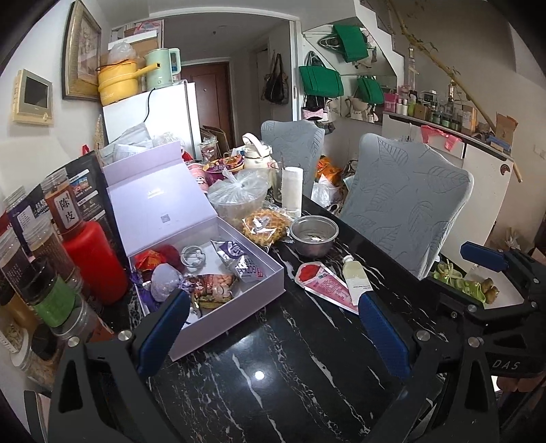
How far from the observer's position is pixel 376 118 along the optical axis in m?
2.094

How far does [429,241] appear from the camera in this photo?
1.593ft

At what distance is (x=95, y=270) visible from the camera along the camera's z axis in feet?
0.875

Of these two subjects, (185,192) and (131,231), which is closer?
(131,231)

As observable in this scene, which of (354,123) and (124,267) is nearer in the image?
(124,267)

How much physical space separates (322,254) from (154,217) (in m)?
0.365

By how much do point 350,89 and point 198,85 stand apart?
104.48 inches

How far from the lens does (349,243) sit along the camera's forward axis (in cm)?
45.0

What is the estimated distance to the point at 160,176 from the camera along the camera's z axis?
18.48 inches

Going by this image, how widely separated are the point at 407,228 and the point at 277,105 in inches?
87.16

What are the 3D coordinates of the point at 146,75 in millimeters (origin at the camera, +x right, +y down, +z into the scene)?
(-662, -822, 727)

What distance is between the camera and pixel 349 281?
0.336 m

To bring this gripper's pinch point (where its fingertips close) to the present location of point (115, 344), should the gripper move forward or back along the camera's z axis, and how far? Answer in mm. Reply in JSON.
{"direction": "back", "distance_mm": 75}

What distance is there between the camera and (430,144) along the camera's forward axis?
1.038m

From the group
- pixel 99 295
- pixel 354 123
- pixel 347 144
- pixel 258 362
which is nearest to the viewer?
pixel 258 362

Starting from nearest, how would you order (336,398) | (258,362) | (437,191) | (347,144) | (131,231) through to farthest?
(336,398) < (258,362) < (131,231) < (437,191) < (347,144)

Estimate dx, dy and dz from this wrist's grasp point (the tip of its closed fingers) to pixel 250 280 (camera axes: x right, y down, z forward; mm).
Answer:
(-33, 46, 198)

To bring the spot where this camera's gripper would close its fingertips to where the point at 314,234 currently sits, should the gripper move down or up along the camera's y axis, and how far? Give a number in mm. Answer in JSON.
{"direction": "up", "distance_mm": 26}

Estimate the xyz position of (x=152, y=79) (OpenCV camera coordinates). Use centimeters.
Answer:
(-61.5, -77.5, 73.3)

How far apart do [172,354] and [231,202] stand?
0.319 metres

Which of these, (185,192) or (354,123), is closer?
(185,192)

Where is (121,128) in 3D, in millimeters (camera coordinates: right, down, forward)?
(-749, -513, 755)

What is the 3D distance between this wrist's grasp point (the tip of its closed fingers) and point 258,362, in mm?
188

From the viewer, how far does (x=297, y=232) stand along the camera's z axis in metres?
0.443

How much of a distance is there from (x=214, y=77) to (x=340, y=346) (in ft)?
13.750

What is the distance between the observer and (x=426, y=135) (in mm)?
1039

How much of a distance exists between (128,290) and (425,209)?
0.789 meters
